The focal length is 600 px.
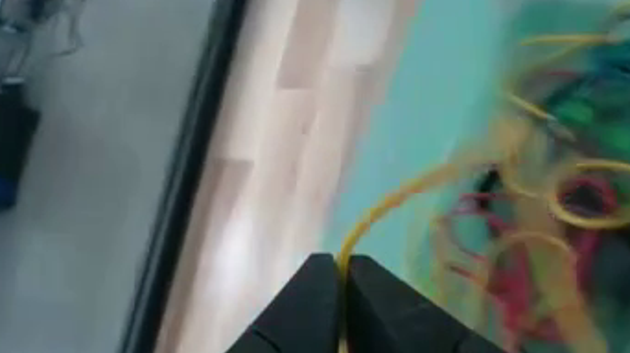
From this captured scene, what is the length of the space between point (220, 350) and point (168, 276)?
0.248 ft

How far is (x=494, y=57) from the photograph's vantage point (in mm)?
329

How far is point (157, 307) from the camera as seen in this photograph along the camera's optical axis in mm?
430

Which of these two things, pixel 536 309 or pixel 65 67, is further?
pixel 65 67

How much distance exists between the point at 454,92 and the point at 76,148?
6.925 feet

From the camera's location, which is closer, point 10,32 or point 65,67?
point 65,67

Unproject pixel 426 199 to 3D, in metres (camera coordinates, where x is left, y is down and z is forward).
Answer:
(-0.060, 0.013, 0.329)

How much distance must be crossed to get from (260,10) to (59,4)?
8.394 feet

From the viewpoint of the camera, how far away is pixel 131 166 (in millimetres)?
1950

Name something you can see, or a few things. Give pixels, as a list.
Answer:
- yellow band (430,184)

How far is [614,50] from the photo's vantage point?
10.94 inches

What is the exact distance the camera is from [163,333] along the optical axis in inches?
16.82

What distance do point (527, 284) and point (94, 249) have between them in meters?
1.882

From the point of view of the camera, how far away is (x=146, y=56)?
208.9 centimetres

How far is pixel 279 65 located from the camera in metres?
0.436

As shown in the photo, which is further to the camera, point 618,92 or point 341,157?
point 341,157

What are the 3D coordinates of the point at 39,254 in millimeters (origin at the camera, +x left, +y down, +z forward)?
(1013, 287, 2138)

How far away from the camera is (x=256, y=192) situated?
41.1 centimetres
